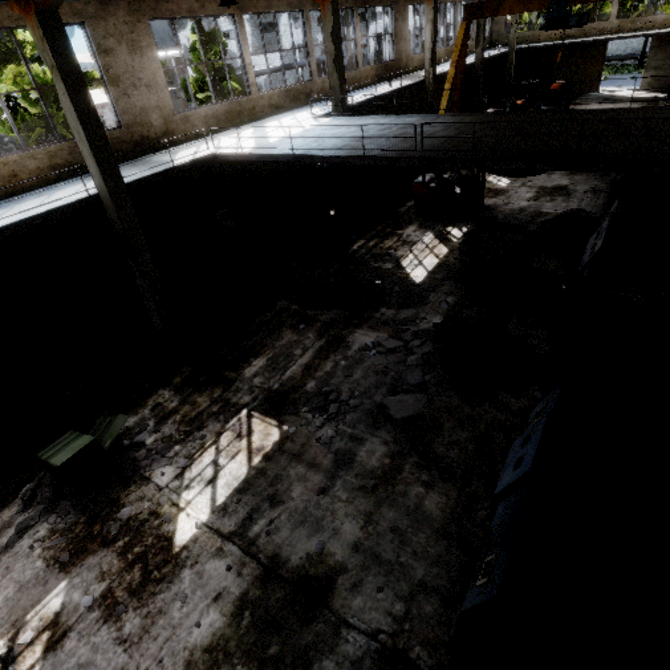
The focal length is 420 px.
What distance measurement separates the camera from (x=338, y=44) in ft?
48.7

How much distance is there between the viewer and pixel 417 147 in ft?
31.7

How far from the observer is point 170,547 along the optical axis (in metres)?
6.91

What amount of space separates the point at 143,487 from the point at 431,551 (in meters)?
5.14

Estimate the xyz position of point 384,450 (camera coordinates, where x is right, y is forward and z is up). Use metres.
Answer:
(0.90, 7.91, -2.09)

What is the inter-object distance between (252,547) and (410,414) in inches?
146

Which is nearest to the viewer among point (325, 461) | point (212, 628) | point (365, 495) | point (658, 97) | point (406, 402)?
point (212, 628)

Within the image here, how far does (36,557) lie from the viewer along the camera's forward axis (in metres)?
7.04

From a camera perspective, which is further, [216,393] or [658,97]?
[658,97]

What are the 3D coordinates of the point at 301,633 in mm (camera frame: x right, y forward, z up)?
(-431, 5734, -3863)

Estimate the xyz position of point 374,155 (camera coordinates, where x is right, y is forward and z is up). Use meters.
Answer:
(0.91, 9.52, 4.12)

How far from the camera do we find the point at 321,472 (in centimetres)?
768

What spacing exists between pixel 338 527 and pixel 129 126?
12.6 metres

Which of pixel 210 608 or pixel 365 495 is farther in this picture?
pixel 365 495

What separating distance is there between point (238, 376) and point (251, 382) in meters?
0.46

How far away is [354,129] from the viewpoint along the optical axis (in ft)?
41.1

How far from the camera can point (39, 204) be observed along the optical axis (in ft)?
31.5

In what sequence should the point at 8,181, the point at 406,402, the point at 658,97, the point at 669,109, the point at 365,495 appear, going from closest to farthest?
1. the point at 365,495
2. the point at 406,402
3. the point at 669,109
4. the point at 8,181
5. the point at 658,97

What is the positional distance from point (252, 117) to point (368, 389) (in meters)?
12.7

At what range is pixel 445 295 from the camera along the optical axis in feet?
39.1

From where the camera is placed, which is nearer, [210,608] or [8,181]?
[210,608]

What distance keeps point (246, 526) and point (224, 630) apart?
4.75 ft

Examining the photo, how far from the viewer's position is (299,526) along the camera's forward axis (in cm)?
693
